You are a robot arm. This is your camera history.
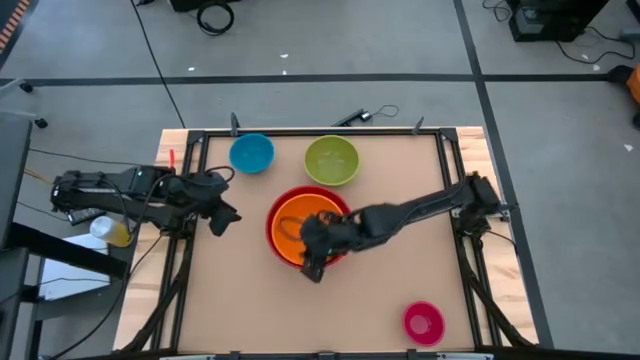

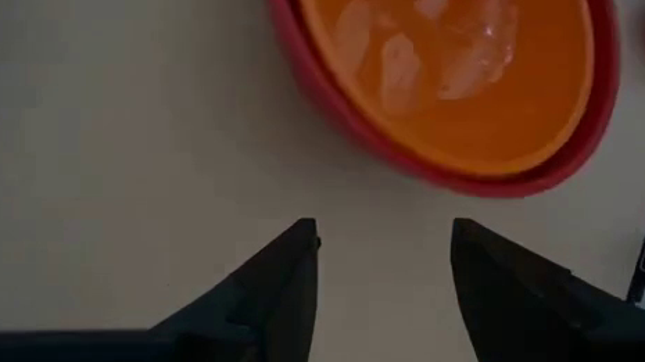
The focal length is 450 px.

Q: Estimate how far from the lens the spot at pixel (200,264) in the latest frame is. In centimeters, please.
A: Its depth is about 28.1 centimetres.
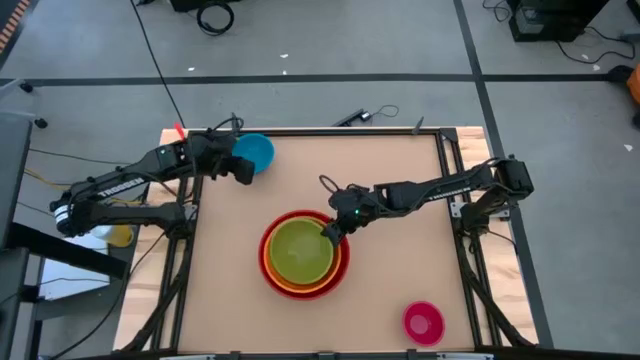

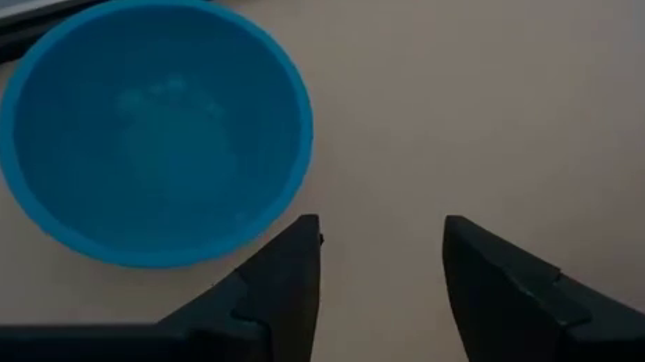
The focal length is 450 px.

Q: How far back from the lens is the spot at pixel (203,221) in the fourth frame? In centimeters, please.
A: 28.8 centimetres, roughly.
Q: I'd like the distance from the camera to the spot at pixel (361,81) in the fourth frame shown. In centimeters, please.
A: Approximately 35.2 centimetres.
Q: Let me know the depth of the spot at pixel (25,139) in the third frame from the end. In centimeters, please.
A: It's 25.4 centimetres away.
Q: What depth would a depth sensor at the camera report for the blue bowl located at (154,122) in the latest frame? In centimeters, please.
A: Approximately 30.2 centimetres.
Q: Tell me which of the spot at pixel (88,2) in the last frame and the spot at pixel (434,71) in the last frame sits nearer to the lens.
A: The spot at pixel (88,2) in the last frame sits closer.
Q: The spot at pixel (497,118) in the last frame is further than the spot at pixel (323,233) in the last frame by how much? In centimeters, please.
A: I'd say 5.7 centimetres.
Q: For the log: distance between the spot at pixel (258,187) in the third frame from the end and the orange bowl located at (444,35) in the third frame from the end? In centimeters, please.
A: My estimate is 16.6 centimetres.
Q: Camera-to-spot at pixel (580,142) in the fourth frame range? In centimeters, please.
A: Around 37.9 centimetres.
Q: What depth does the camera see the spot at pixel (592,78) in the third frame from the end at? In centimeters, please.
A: Roughly 31.8 centimetres from the viewpoint.
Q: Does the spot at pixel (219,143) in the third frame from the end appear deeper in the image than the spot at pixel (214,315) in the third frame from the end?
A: yes
